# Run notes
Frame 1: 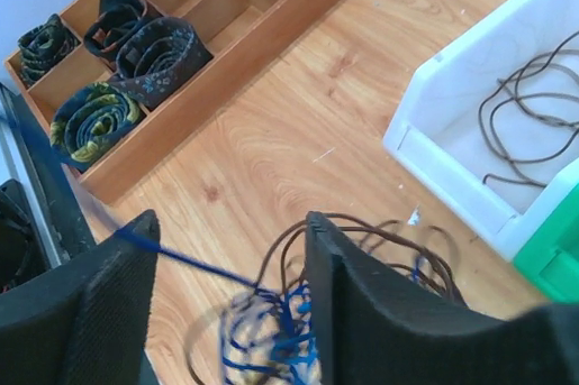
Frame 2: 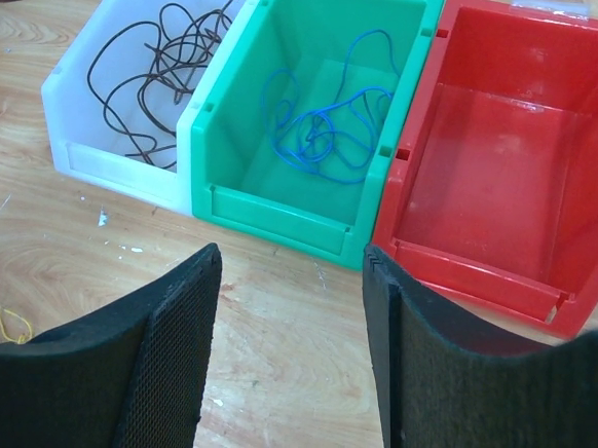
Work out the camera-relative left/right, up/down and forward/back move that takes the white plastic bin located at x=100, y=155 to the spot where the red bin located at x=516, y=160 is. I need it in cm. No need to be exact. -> 30 right, 0 down and 0 forward
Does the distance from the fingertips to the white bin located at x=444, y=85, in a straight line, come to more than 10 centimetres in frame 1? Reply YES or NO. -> YES
